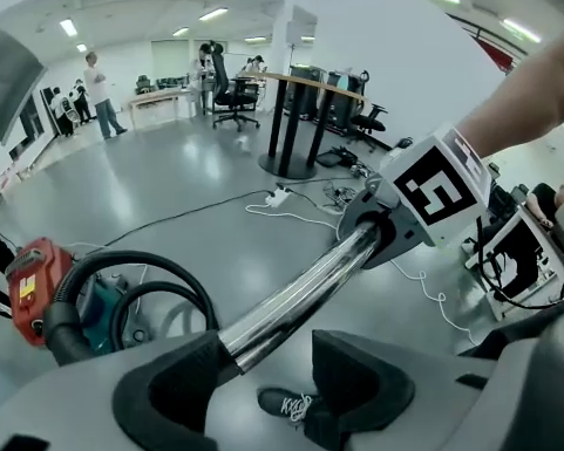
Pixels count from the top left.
**Question:** So how far away from us is the surface at column 240, row 278 in this picture, in inches? Digits only.
**Answer:** 31.0

**Question:** The surface at column 311, row 212 farther than the surface at column 244, row 270 by, in inches? Digits only.
**Answer:** 16.4

**Question:** i need the depth for the surface at column 138, row 312
[inches] Digits only.
**Answer:** 21.9

**Question:** how far apart the surface at column 388, row 250 and the surface at column 135, row 280
[inches] Digits only.
**Answer:** 37.9

**Question:** How far into the scene is the surface at column 135, row 280, counting from the camera, in inches? Digits only.
**Answer:** 25.5

